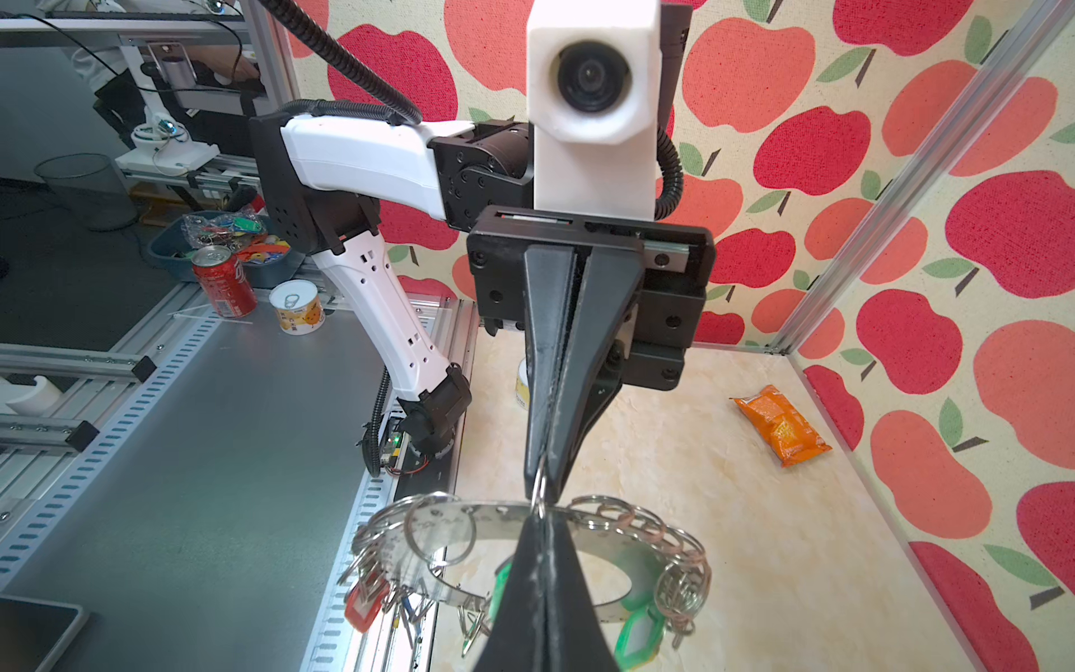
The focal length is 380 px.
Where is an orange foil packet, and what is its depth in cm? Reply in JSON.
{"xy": [797, 444], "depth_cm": 65.1}
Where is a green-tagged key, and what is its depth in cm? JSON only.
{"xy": [644, 628], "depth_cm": 13.3}
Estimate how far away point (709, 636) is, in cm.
47.5
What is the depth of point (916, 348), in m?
0.64
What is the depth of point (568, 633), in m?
0.06
